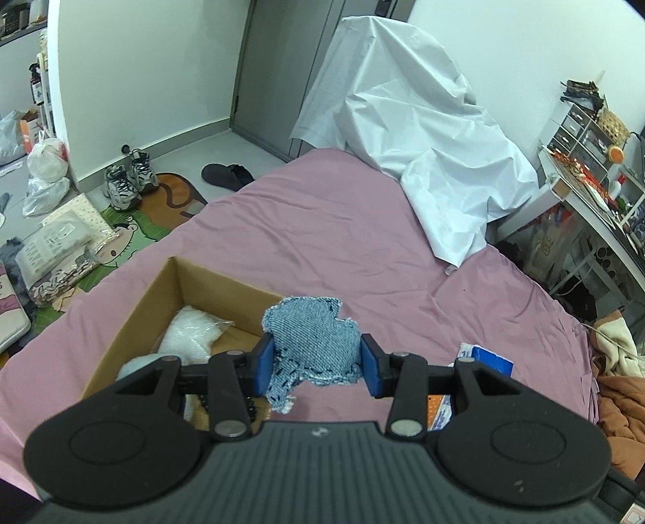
- What's the z-distance of the open cardboard box at (137, 319) from the camera?
- The range from the camera to the open cardboard box at (137, 319) is 0.247 metres.
- What's the z-distance of the pink bedsheet at (322, 225) from the camera?
- The range from the camera to the pink bedsheet at (322, 225) is 0.498 metres.
- What's the z-distance of the spot at (426, 306) from the camera?
- The range from the camera to the spot at (426, 306) is 0.439 metres.
- What's the z-distance of the white plastic bag at (194, 338) from the camera?
- The range from the camera to the white plastic bag at (194, 338) is 0.287 metres.
- What's the z-distance of the spot at (455, 372) from the camera?
- The range from the camera to the spot at (455, 372) is 0.089 metres.
